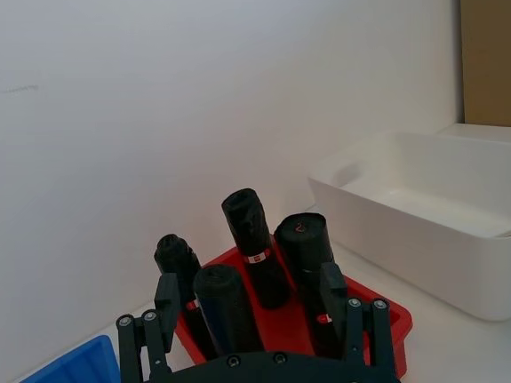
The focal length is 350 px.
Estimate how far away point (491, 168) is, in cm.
46.4
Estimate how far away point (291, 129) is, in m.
0.615
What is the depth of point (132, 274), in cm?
52.2
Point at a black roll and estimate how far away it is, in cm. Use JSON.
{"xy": [220, 291], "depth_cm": 27.4}
